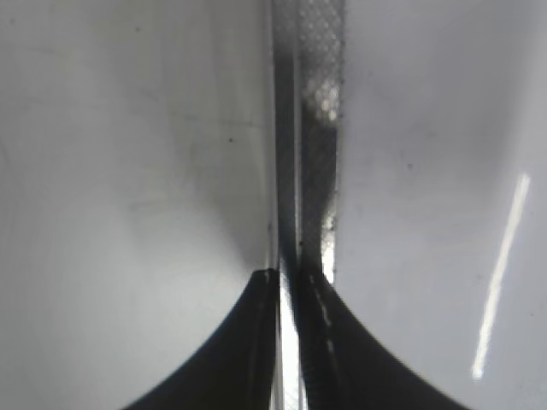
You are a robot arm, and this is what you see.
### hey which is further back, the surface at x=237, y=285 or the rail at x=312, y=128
the surface at x=237, y=285

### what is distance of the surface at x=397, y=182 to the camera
11.1 centimeters

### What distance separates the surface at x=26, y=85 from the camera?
10.0 centimeters

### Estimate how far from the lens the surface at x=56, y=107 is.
10.2 centimeters

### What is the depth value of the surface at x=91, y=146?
10.6 centimeters

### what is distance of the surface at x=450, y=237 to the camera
11.8 centimeters

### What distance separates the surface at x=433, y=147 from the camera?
10.7 centimeters

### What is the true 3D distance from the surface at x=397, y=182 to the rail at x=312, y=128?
2.7 centimeters

